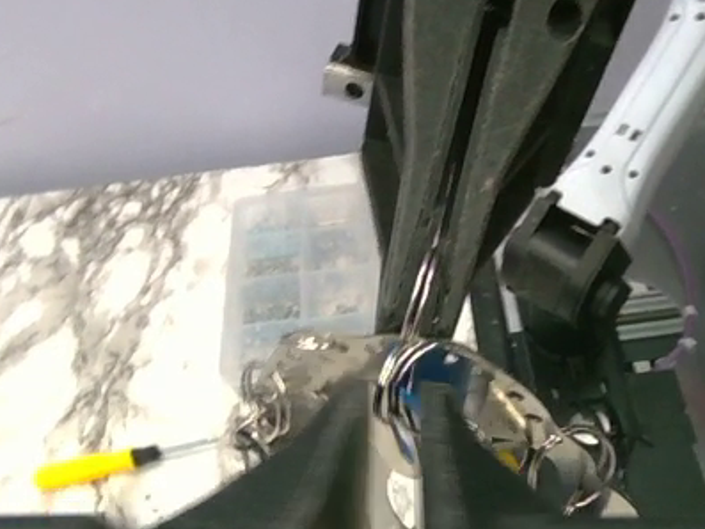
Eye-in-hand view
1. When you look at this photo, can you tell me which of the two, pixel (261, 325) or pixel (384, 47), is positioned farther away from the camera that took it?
Pixel (261, 325).
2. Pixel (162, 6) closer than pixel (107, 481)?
No.
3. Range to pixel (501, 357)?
57.4 cm.
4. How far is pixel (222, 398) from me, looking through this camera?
59.9 cm.
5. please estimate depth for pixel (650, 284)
60.1 cm.
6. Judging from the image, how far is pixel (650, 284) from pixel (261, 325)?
34.6 cm.
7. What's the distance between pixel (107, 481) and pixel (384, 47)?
48.5 cm.
